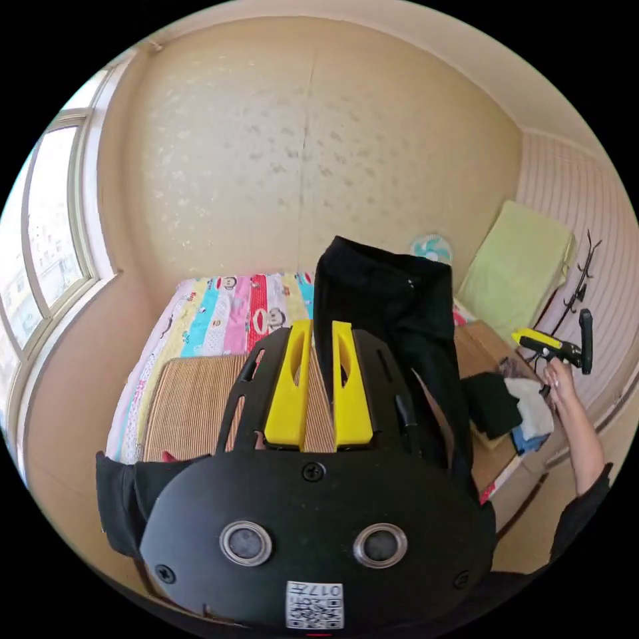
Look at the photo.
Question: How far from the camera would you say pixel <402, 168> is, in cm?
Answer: The depth is 112.4 centimetres.

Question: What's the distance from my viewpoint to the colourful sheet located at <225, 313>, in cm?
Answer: About 102.0 centimetres.

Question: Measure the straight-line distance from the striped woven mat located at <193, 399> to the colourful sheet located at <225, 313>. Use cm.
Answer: My estimate is 56.2 centimetres.

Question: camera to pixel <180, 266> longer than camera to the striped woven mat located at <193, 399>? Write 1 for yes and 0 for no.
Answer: 1

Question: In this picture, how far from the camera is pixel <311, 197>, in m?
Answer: Roughly 1.201 metres.

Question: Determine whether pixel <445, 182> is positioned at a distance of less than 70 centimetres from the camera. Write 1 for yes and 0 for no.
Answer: 0

